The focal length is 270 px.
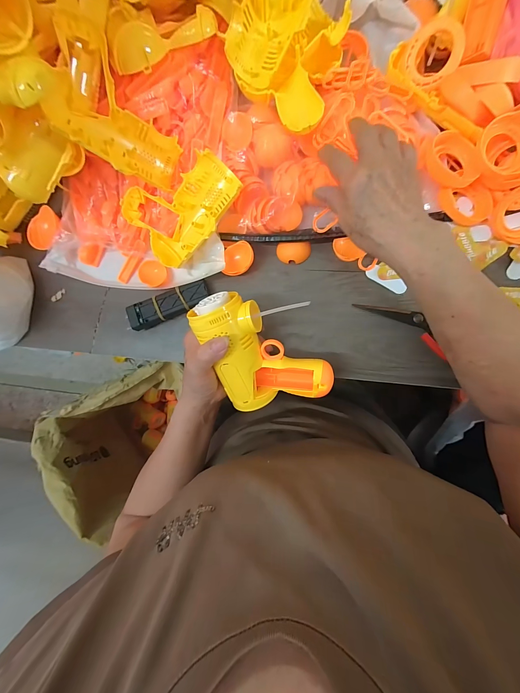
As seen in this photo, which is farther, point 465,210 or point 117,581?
point 465,210

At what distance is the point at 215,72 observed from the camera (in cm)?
31.1

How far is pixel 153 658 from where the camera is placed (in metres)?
0.145

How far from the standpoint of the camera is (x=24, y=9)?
0.207m

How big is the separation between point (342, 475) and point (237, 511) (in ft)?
0.295

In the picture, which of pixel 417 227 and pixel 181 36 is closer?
pixel 417 227

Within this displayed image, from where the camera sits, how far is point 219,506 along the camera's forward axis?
0.709 ft

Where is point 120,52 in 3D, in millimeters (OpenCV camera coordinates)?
(-145, -307, 277)

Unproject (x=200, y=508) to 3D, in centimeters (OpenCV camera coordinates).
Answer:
(-4.8, 13.1, 21.5)

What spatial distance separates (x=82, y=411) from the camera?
63.6cm

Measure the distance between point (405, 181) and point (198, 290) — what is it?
0.802 ft

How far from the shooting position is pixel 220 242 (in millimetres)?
327

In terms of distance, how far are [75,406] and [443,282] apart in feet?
2.426

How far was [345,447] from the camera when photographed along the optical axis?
26.5 centimetres

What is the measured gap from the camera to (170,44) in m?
0.291

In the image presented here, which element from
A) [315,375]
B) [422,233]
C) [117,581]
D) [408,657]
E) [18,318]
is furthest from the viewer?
[18,318]

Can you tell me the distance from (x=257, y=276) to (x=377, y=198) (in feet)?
0.532

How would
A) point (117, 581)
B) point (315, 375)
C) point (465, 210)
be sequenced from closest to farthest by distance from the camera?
point (117, 581)
point (315, 375)
point (465, 210)

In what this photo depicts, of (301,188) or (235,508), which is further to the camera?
(301,188)

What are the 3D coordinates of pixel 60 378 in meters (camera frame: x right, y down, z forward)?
(-0.870, 0.141, 1.160)

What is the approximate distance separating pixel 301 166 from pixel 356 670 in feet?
1.333

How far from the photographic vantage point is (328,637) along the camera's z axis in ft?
0.453

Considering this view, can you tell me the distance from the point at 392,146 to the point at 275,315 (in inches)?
7.78
